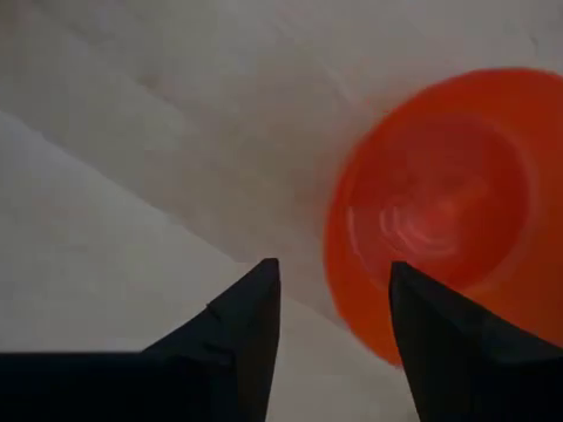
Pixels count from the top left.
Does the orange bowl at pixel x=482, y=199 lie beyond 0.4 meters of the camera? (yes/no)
no
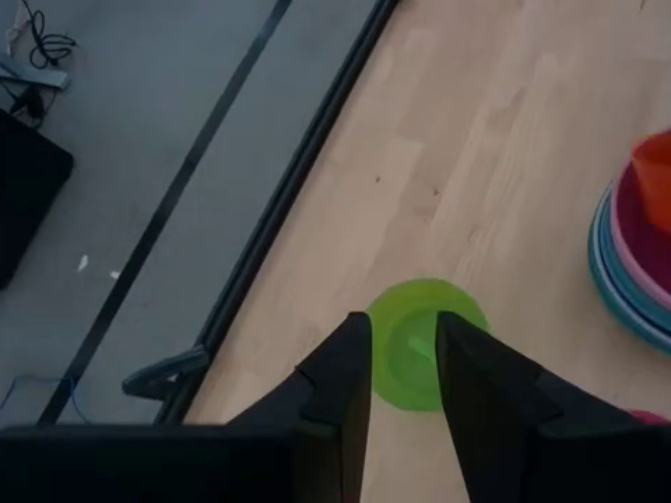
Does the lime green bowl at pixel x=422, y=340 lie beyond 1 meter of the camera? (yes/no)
no
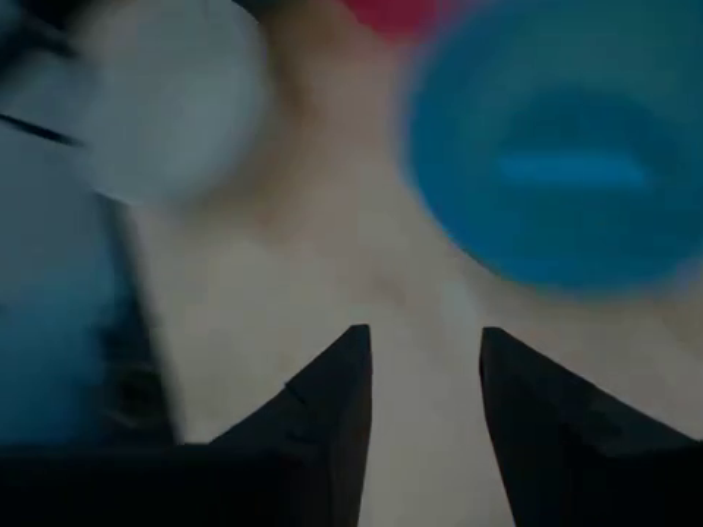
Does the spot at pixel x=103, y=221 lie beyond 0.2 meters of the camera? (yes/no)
yes
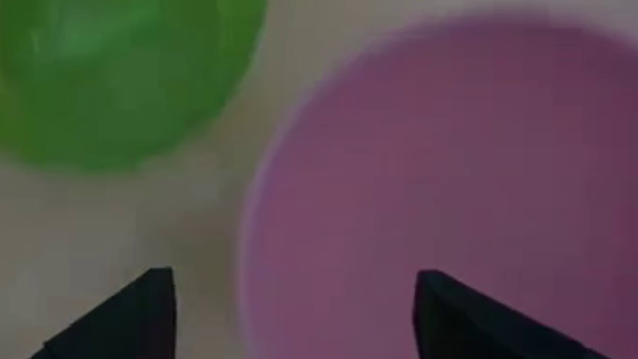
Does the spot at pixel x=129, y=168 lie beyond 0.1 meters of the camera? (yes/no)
yes
